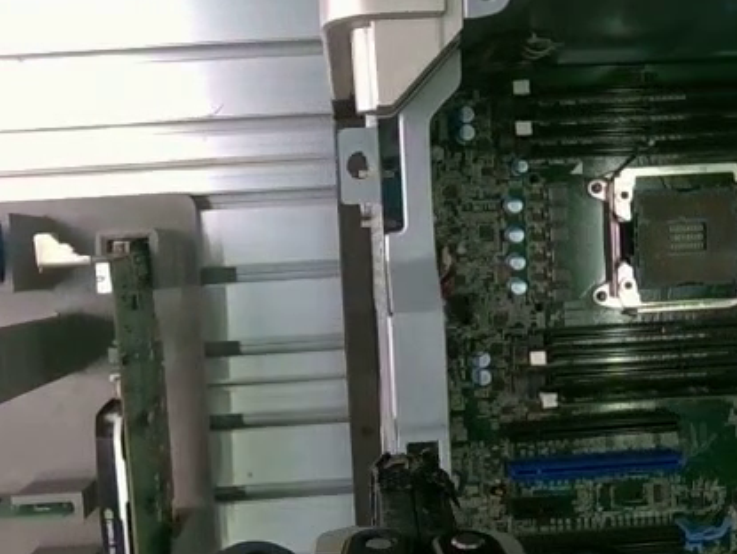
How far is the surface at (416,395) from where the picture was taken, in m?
0.212 m
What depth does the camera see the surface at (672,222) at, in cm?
35.9 cm
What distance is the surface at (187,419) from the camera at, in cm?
37.5 cm
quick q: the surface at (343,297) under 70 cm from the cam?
yes
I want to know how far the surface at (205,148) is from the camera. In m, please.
0.376 m
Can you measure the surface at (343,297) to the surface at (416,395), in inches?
6.1 in
